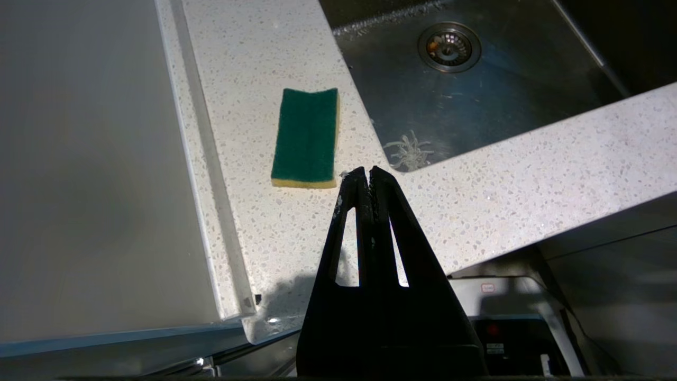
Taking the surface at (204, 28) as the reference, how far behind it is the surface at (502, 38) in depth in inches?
10.8 inches
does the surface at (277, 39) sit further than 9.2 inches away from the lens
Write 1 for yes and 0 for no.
1
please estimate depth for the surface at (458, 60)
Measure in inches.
25.6 inches
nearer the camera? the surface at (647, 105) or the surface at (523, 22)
the surface at (647, 105)
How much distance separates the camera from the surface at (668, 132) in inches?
13.1 inches
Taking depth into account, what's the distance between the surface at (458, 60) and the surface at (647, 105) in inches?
14.1 inches
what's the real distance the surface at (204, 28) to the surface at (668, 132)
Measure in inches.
19.4 inches
